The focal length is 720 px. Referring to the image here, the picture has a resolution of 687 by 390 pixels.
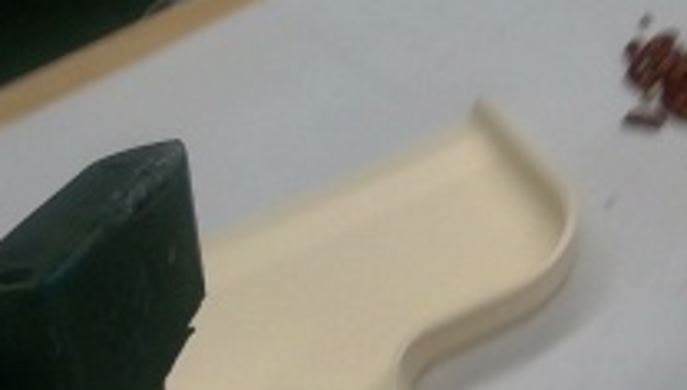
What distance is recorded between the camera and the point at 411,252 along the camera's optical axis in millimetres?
244

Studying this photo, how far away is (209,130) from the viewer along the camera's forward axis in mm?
338

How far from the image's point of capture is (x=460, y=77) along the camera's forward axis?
1.037 feet

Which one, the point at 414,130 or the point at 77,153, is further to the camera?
the point at 77,153

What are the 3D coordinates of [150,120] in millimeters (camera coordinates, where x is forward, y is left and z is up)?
(359, 91, 35)

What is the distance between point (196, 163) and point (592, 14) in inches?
7.54

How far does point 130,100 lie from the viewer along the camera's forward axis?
1.245 ft

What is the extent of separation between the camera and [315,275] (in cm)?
24.9

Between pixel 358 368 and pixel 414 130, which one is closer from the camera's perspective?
pixel 358 368

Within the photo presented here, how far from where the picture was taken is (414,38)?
352mm

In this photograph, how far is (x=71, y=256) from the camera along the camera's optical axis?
2.97 inches

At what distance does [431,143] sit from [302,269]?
7.4 cm

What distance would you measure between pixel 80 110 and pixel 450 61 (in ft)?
0.628

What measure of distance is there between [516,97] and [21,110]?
0.302 m

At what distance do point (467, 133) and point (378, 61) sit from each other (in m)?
0.081

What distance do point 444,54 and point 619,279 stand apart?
156 mm

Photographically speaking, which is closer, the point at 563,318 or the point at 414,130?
the point at 563,318

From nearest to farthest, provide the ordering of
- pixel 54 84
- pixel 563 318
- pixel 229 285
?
pixel 563 318
pixel 229 285
pixel 54 84

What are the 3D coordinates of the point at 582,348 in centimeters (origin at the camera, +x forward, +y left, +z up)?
(19.7, -6.9, -4.4)

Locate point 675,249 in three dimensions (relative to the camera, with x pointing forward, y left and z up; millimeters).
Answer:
(213, -104, -17)

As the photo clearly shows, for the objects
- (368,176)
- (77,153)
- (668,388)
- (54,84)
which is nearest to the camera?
(668,388)

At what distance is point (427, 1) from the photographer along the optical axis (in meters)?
0.375

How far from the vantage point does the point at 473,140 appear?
10.93 inches
